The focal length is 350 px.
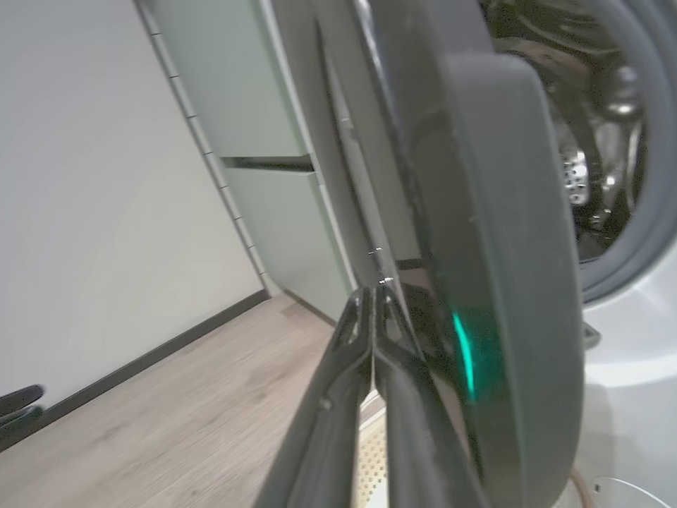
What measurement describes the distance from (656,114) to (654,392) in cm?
20.7

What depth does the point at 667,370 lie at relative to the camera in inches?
8.65

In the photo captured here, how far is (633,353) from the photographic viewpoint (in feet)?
0.772

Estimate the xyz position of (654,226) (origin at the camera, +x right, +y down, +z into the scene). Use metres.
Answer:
(0.206, -0.018, 0.200)

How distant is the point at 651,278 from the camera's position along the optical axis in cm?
21.4

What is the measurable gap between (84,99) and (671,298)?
4.288ft

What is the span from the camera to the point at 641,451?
26.7 centimetres

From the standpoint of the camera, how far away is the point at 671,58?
0.157 metres

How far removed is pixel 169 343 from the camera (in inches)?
49.62

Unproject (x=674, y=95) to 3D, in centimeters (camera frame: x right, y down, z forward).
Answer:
(18.3, -8.7, 16.3)

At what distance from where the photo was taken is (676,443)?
0.782 feet

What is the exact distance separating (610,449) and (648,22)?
1.144ft

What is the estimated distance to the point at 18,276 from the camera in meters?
1.023

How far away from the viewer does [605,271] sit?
24.2 cm

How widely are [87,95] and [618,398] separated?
1316mm

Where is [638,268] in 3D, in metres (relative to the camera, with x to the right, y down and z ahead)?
(0.212, 0.010, 0.219)
